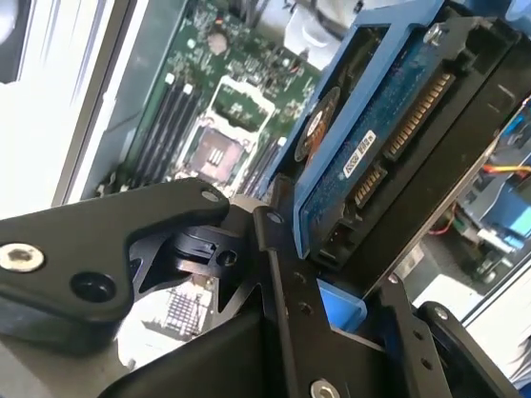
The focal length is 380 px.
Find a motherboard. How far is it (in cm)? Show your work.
Pixel: (230, 92)
Edge pixels: (152, 87), (272, 140)
Apparent size = √((272 − 152)² + (140 − 87)²) = 131 px
Physical size ≈ 14.6 cm
Distance from the camera = focal length × physical size / apparent size = 380 × 14.6 / 131 = 42.4 cm
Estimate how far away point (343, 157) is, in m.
0.12
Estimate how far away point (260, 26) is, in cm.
40.7
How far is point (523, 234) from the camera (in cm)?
36.4
